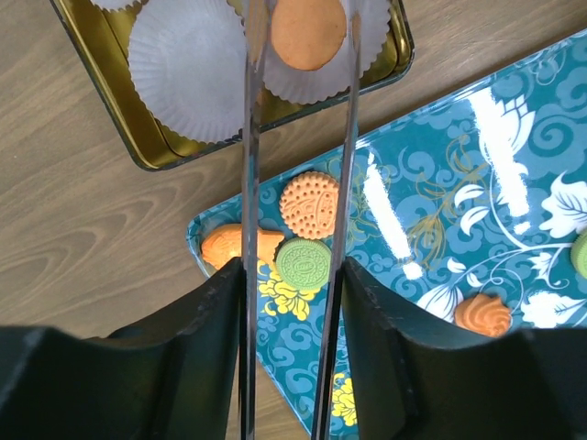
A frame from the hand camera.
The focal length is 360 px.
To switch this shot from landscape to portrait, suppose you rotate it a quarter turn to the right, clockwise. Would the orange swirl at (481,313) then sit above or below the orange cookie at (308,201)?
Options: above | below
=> below
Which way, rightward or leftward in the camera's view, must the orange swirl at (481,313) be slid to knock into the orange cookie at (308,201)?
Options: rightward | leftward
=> leftward
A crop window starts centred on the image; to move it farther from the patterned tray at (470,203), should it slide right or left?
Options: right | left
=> left
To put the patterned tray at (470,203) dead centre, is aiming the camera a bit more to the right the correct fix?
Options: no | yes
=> yes
